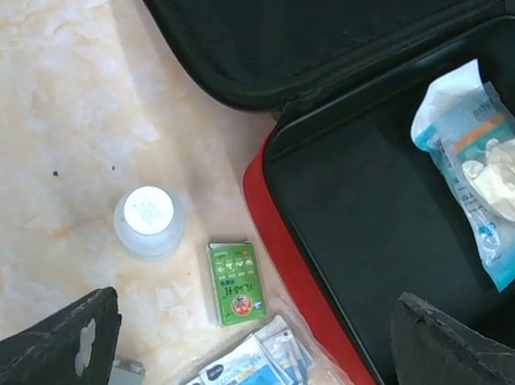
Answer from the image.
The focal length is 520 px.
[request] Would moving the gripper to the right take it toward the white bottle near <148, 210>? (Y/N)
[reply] N
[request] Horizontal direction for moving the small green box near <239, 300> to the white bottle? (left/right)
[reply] left
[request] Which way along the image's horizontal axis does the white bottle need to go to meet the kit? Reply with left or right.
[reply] right
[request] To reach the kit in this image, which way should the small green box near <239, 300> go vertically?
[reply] up
